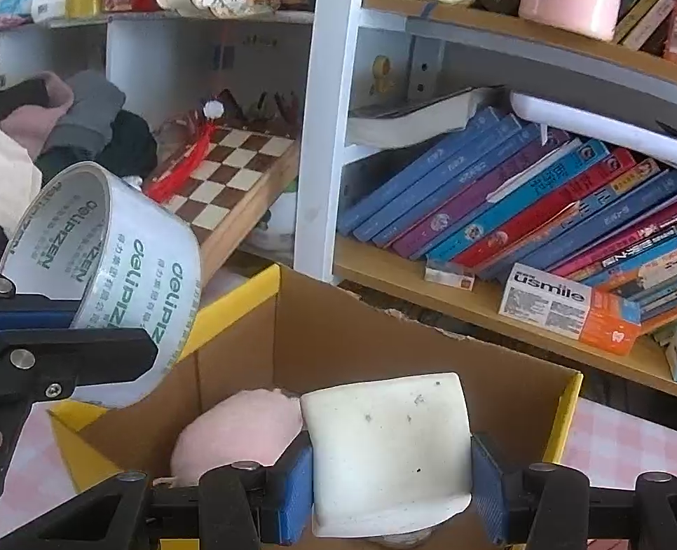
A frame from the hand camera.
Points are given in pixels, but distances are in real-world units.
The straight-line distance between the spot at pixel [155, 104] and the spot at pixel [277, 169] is 37.4cm.
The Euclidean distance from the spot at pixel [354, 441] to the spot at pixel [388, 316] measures 23.0cm.
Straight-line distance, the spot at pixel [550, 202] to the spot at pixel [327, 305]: 27.6cm.
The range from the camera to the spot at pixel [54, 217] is 18.9cm.
